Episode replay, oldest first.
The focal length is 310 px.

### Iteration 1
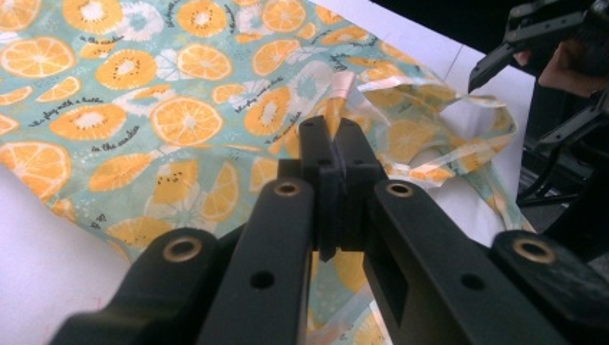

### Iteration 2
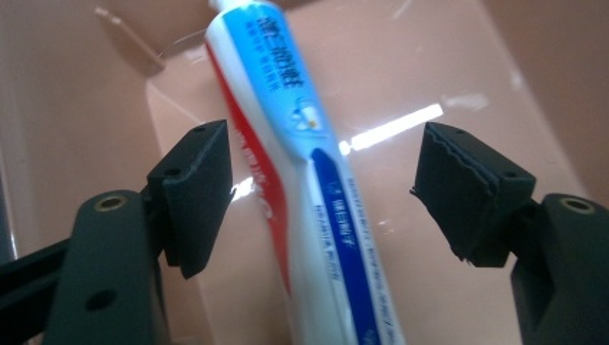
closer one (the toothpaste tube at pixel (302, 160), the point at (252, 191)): the toothpaste tube at pixel (302, 160)

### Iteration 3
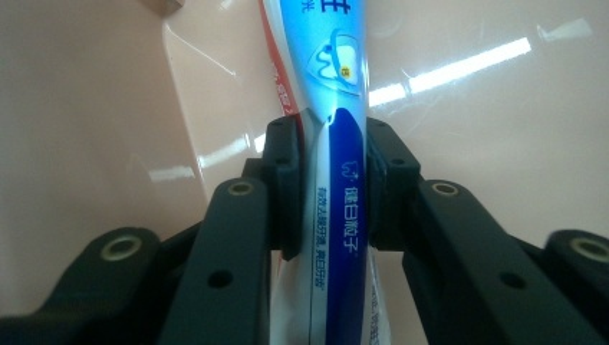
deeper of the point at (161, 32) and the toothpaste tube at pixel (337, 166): the point at (161, 32)
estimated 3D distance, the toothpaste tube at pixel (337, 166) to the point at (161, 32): 10 cm
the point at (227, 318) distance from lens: 5 cm
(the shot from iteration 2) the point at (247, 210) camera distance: 15 cm
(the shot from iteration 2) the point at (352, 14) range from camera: 15 cm
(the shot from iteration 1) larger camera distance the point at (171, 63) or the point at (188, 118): the point at (171, 63)
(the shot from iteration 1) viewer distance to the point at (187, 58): 28 cm
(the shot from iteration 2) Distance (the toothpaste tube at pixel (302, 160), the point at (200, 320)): 9 cm
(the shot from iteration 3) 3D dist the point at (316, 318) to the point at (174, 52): 12 cm
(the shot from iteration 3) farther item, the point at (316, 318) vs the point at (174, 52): the point at (174, 52)
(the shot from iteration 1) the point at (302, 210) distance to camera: 7 cm
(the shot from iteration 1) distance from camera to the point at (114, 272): 19 cm
